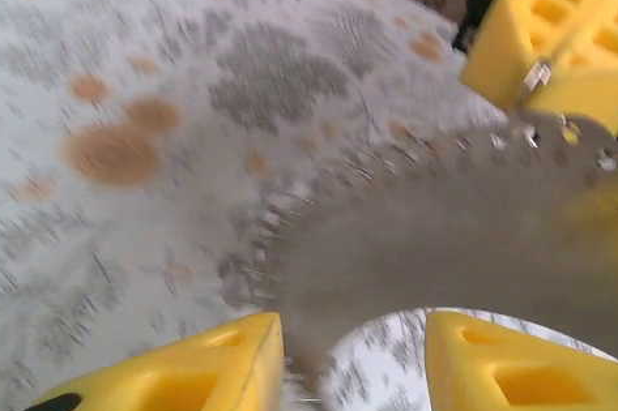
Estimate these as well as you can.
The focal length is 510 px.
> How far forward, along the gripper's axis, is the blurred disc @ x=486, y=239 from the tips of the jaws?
4.3 cm.
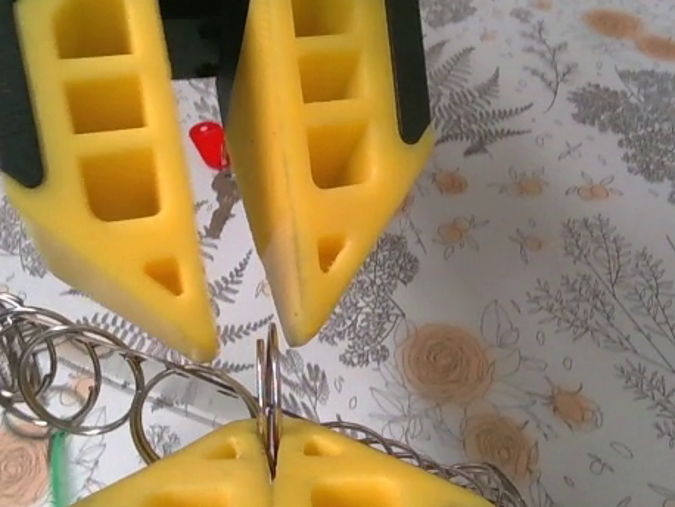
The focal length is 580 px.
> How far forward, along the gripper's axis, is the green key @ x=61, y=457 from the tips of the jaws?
11.3 cm.
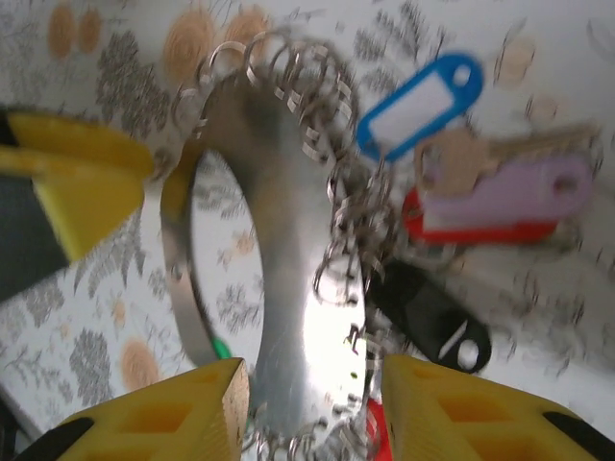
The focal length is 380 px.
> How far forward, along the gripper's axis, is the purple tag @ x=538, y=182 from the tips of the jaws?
4.2 cm.
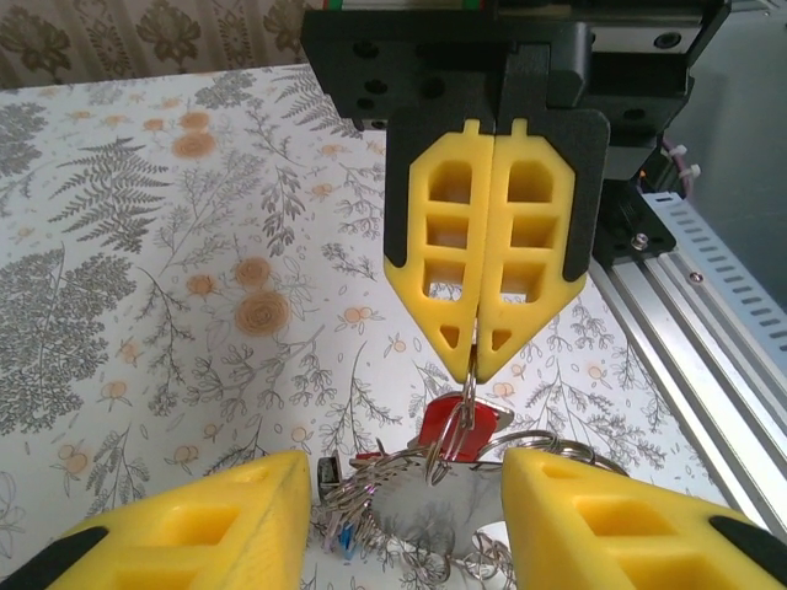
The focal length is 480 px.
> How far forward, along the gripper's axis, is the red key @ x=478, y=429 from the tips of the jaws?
4.2 cm.
